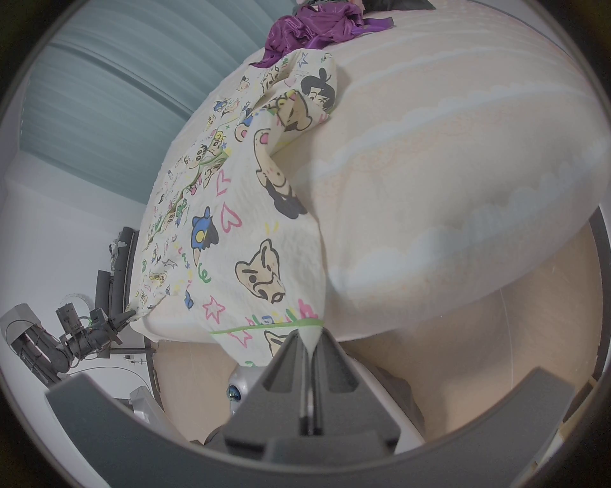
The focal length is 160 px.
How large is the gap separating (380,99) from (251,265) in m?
0.155

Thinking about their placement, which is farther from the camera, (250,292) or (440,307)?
(250,292)

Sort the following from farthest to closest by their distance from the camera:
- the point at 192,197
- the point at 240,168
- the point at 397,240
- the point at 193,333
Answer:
the point at 192,197 → the point at 193,333 → the point at 240,168 → the point at 397,240

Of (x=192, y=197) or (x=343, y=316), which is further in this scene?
(x=192, y=197)

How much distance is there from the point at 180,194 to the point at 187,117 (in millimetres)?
1568

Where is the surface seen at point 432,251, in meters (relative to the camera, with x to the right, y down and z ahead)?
(0.060, 0.004, 0.066)

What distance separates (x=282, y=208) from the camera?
0.096m

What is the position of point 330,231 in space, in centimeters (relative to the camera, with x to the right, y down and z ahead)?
(1.4, -0.7, 9.2)

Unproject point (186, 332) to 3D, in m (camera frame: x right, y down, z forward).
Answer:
(-0.171, 0.127, 0.187)

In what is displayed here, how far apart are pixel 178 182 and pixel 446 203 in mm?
469

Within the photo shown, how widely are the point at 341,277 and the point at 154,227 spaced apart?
54.4 cm

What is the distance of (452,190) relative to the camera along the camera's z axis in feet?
0.204

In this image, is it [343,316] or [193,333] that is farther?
[193,333]

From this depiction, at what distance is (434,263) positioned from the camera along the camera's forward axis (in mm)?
66

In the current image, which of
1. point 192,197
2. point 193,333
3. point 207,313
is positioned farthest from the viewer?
point 192,197

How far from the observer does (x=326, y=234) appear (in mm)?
93

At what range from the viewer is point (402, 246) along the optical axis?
73 mm

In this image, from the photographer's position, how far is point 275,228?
0.325ft

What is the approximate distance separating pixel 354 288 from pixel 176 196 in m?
0.394

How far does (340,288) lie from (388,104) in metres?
0.132

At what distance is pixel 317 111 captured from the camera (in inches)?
4.23

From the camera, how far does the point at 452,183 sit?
6.2 cm

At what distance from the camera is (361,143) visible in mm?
94
